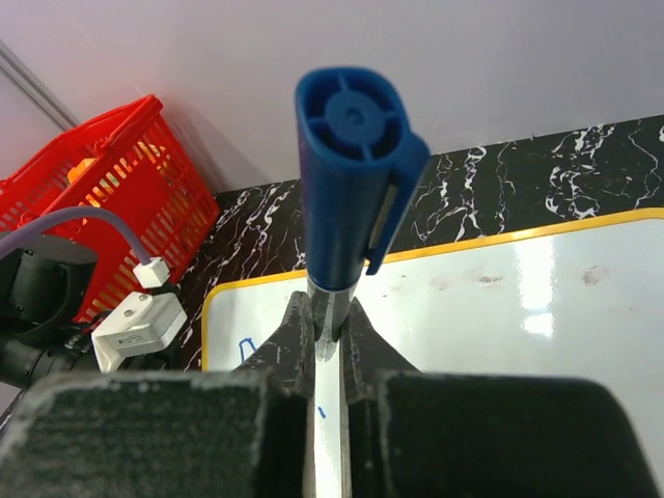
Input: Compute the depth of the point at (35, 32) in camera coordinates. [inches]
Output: About 26.2 inches
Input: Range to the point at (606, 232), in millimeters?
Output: About 184 millimeters
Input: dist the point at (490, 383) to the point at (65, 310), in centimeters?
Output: About 35.2 centimeters
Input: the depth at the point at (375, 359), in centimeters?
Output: About 8.7 centimeters
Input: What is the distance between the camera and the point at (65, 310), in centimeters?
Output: About 30.8 centimeters
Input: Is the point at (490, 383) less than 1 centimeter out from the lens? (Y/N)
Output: N
